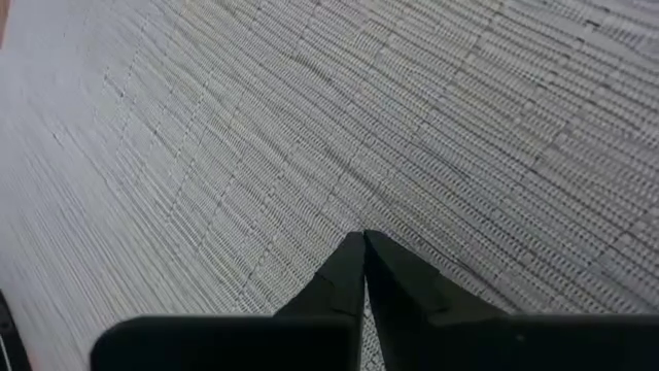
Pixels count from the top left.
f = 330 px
Query: I'd like the distance from the camera to the surface at (209,202).
Result: about 14.4cm
Query: The surface at (565,214) or the surface at (112,153): which one is farther away from the camera?
Result: the surface at (112,153)
Query: What's the straight distance from the surface at (180,120) over to the surface at (174,289)?
Result: about 7.9cm
Query: When you look at this photo, can you tell me which of the two, the surface at (180,120) or the surface at (354,244), is positioned farther away from the camera that took it?
Result: the surface at (180,120)
Query: Quick one: depth of the surface at (202,201)?
Result: about 14.6cm
